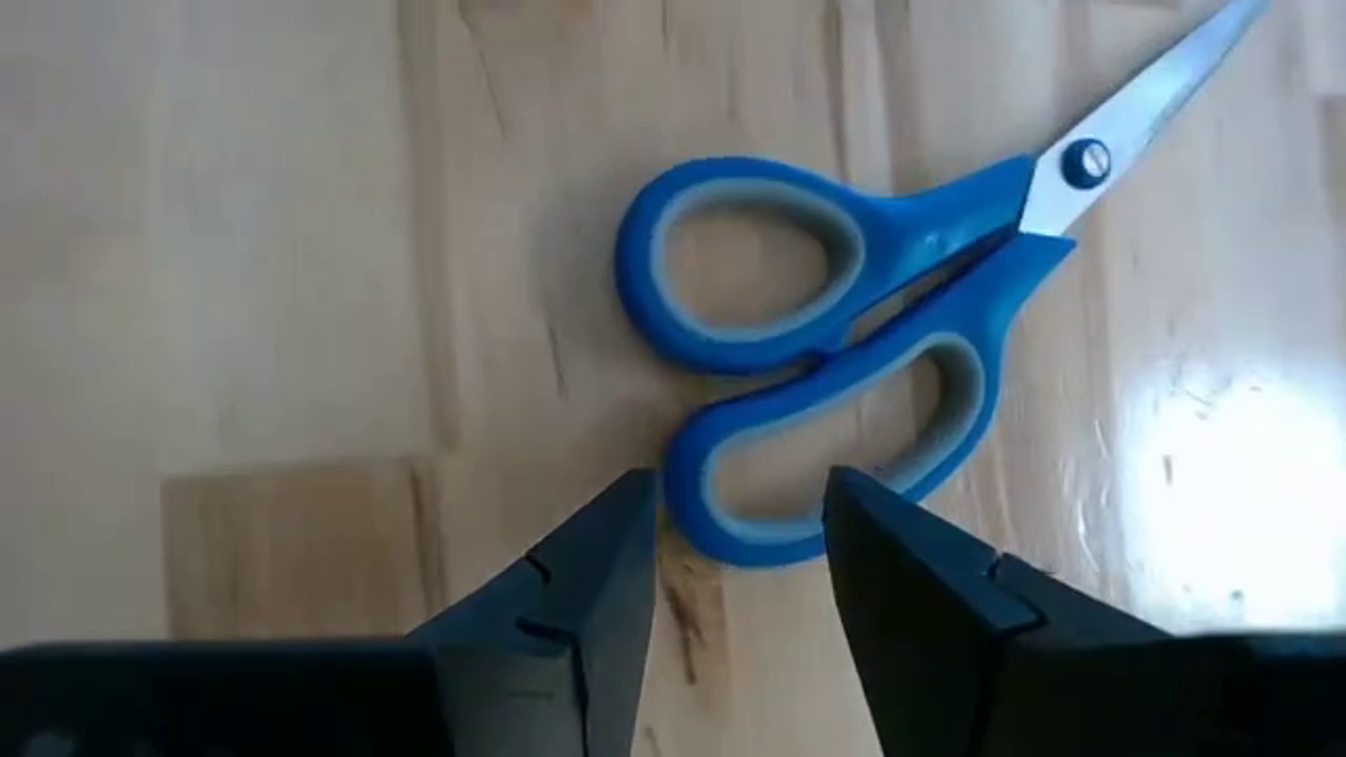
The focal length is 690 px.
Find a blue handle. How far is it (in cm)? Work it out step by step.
Location: (890, 238)
Edges: (823, 179), (824, 353)
Span in the image = √((824 - 823)² + (353 - 179)²) = 174 px
True span ≈ 3.3 cm
Depth = focal length · true span / span in the image = 690 · 3.3 / 174 = 13.1 cm
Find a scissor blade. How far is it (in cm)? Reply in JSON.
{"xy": [1128, 118], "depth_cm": 15.7}
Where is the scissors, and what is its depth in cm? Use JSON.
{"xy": [997, 217], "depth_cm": 14.0}
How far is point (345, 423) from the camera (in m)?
0.109
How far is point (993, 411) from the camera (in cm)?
14.4
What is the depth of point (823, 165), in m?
0.138
